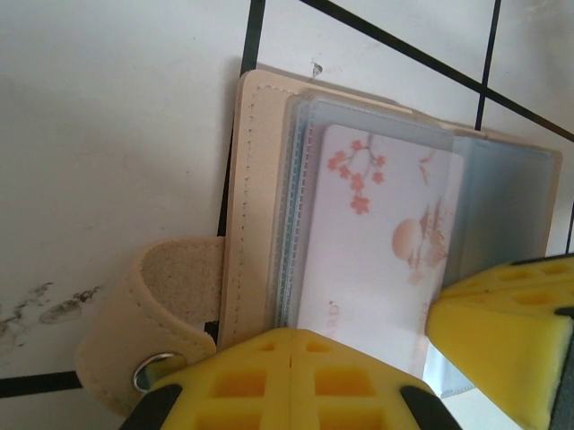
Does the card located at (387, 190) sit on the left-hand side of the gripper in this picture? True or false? false
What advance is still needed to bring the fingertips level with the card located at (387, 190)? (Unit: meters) 0.027
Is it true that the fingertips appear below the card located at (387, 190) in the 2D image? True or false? true
